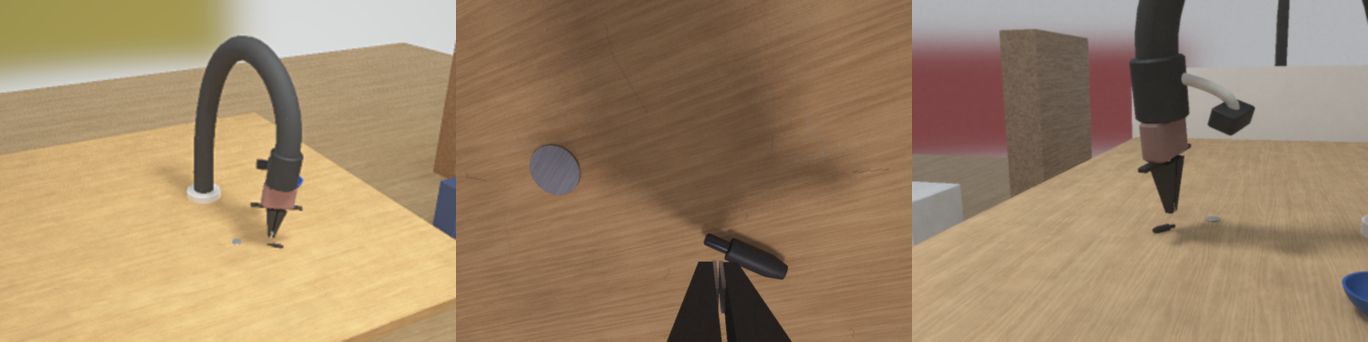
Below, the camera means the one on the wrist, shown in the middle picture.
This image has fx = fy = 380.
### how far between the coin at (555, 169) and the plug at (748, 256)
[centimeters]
9.0 cm.

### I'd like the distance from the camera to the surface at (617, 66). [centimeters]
14.9 cm.

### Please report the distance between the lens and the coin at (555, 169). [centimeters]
16.7 cm.

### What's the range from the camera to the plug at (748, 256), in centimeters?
15.7 cm.

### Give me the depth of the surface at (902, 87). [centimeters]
13.5 cm.

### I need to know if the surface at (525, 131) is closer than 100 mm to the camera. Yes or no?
No.

